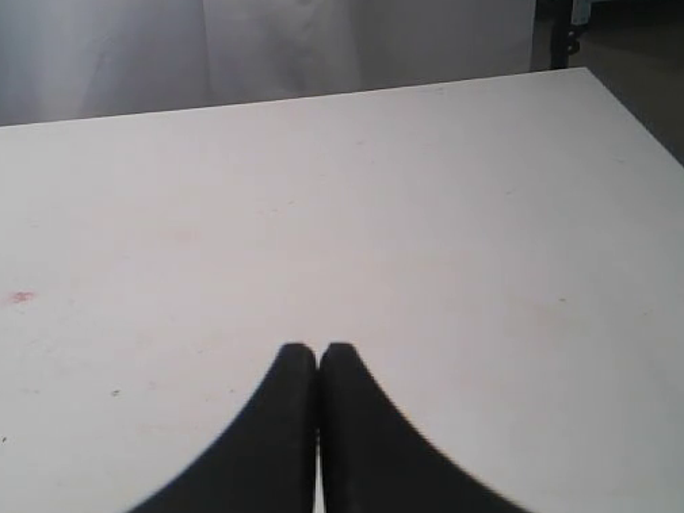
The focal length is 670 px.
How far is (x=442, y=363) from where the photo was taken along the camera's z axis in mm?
364

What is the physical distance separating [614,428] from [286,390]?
27.3 cm

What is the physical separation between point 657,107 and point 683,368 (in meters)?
1.897

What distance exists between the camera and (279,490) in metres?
0.070

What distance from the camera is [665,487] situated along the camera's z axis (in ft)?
0.983

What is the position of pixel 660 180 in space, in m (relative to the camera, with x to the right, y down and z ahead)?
(0.229, -0.055, 0.498)

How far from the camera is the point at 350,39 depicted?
797 millimetres

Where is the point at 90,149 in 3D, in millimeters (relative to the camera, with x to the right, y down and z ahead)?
(-232, -99, 605)

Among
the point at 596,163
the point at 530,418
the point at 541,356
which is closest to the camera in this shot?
the point at 530,418

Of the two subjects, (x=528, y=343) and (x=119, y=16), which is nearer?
(x=528, y=343)

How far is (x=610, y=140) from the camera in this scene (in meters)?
0.552

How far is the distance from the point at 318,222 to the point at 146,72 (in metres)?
0.432

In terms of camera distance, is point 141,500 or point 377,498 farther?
point 141,500

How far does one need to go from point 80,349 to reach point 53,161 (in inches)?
10.48

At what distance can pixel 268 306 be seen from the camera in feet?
1.350

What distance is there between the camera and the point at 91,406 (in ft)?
1.164

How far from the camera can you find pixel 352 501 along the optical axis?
0.068m

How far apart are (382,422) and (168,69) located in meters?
0.780

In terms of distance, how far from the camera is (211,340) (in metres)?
0.390

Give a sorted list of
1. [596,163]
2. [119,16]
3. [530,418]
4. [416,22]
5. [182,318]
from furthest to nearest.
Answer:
[416,22], [119,16], [596,163], [182,318], [530,418]

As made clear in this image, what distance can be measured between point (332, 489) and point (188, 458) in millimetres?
256

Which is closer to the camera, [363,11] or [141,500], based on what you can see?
[141,500]

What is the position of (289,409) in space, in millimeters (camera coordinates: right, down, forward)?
(-7, 21, 91)
